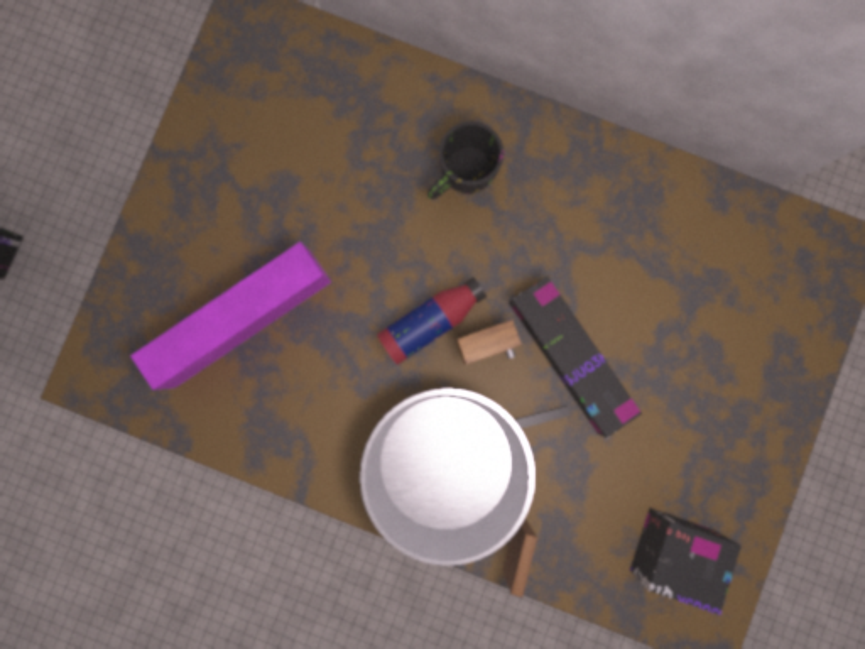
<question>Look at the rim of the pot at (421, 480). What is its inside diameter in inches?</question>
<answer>7</answer>
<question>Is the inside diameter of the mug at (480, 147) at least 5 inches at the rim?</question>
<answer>No</answer>
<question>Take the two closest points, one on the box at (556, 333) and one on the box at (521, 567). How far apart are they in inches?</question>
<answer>5</answer>
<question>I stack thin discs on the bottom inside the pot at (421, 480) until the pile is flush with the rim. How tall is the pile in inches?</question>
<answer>4</answer>
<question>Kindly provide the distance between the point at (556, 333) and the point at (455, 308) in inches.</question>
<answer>5</answer>
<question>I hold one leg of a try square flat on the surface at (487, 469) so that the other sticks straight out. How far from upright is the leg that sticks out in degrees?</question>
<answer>0</answer>
